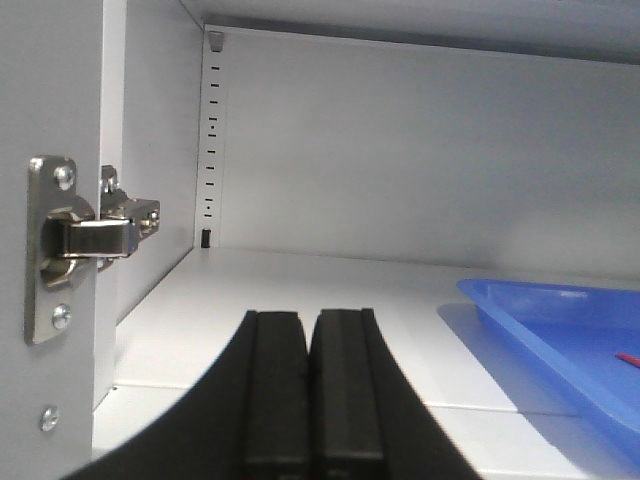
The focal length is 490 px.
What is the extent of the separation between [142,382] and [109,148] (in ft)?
0.417

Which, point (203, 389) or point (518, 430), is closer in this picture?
point (203, 389)

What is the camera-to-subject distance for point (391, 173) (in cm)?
60.1

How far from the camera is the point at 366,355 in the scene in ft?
0.307

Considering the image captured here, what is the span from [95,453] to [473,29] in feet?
1.648

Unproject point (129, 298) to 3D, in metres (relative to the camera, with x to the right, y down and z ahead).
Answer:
(-0.134, 0.060, 0.370)

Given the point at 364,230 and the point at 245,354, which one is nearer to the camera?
the point at 245,354

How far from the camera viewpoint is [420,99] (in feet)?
1.939

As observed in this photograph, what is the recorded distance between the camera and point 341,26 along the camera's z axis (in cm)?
55.0

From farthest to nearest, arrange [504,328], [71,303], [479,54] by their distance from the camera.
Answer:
[479,54] > [504,328] > [71,303]

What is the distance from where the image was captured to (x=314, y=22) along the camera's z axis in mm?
546

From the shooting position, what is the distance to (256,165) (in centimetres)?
59.3

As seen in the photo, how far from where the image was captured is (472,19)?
0.484 metres

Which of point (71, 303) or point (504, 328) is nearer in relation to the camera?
point (71, 303)

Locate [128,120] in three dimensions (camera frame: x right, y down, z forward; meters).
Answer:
(-0.122, -0.067, 0.335)

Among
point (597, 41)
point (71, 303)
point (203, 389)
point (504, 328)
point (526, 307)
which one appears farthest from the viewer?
point (597, 41)

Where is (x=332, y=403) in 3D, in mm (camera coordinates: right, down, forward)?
(4, 30, 79)

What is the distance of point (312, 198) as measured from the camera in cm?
60.2

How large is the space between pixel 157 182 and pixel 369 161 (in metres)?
0.274

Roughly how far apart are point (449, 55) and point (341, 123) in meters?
0.151

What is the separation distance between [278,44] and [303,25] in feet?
0.121

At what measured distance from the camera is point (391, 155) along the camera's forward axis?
1.963 ft

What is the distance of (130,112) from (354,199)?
32.5 cm
